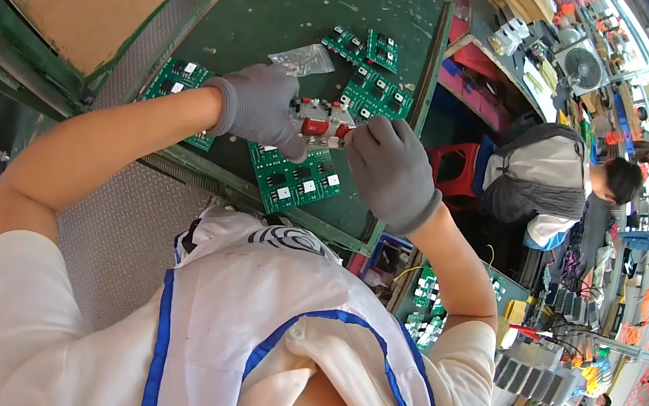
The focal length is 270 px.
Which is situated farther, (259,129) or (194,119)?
(259,129)

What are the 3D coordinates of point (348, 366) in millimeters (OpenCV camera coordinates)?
(21, 119, 169)

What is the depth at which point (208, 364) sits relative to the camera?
5.12 inches

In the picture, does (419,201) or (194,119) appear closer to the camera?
(194,119)

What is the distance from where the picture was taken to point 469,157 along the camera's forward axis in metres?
1.22

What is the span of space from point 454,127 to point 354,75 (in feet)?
5.04

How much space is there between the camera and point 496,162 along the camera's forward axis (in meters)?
1.05

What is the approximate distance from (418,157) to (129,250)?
56.60 inches

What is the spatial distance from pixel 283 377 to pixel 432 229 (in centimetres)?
21.2

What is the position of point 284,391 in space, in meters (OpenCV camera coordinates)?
(-0.020, 0.112, 0.129)

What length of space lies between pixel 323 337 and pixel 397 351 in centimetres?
7.1

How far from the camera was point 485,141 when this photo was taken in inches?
45.20

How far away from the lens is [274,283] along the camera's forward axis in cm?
21.1

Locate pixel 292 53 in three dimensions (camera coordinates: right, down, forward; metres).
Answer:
(-0.053, -0.286, 0.451)

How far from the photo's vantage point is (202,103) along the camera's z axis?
0.19 m

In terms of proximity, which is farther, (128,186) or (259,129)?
(128,186)

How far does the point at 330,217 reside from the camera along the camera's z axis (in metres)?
0.47

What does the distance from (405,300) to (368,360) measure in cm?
56.8

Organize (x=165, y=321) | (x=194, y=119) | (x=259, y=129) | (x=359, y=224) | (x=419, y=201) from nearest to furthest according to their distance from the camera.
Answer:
(x=165, y=321) → (x=194, y=119) → (x=259, y=129) → (x=419, y=201) → (x=359, y=224)

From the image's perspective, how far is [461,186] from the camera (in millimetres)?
1246

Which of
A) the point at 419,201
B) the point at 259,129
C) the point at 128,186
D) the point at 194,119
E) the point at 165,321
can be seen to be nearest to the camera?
the point at 165,321

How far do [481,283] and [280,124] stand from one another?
0.995 ft

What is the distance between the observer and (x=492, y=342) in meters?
0.26
